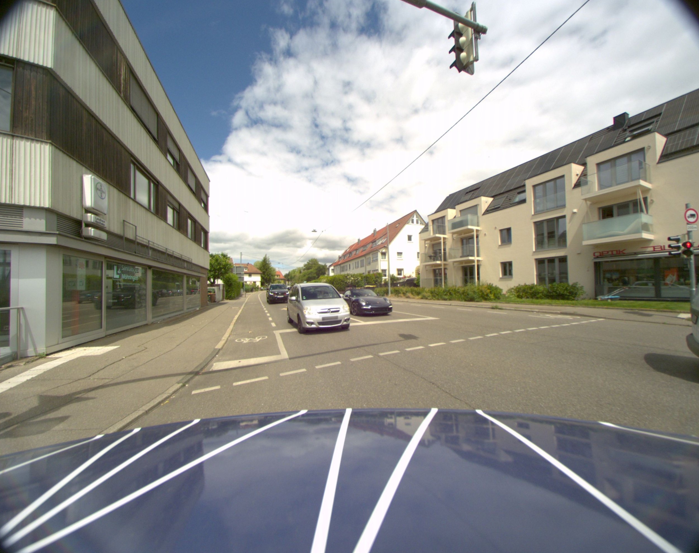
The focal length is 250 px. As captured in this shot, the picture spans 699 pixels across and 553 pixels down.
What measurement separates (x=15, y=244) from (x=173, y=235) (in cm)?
841

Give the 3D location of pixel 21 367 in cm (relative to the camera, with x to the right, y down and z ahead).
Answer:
(-642, 179, 494)

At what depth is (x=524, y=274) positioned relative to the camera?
1950 cm

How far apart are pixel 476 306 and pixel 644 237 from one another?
28.9 feet

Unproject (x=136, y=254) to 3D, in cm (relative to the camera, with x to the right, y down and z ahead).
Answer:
(-742, -75, 891)

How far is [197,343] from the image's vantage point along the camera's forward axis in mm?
7441

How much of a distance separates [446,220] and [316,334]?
22.7 metres

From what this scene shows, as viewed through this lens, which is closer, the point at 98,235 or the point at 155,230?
the point at 98,235

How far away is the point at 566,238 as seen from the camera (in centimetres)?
1758

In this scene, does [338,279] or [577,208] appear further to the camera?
[338,279]

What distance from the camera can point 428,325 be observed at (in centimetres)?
948

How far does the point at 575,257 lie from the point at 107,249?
78.4 feet

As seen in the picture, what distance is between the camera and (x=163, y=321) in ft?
38.2

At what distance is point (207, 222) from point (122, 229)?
42.8ft

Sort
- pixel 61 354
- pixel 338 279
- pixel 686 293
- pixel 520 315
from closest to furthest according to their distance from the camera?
pixel 686 293 → pixel 61 354 → pixel 520 315 → pixel 338 279

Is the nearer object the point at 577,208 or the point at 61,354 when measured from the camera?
the point at 61,354

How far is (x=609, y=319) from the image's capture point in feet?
33.7

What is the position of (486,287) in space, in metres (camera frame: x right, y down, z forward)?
(9.89, 0.79, 18.11)

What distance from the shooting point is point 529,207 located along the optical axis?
19202mm

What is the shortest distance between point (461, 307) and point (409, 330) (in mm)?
9433

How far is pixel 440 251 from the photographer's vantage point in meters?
31.1

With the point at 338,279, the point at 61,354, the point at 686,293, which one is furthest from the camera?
the point at 338,279

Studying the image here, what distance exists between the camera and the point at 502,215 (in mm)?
21108
